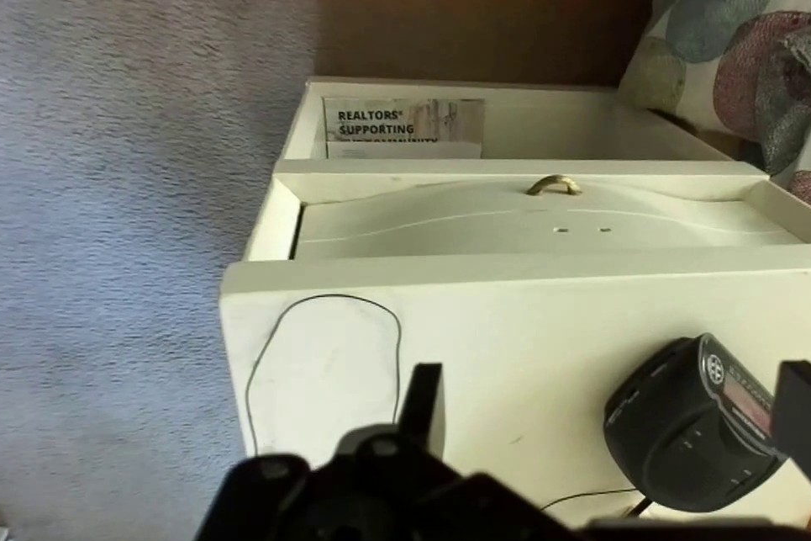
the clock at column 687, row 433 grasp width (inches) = 4
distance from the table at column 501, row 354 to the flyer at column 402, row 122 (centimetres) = 62
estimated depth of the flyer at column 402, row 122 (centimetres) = 91
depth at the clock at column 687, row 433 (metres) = 0.39
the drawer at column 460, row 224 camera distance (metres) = 0.50
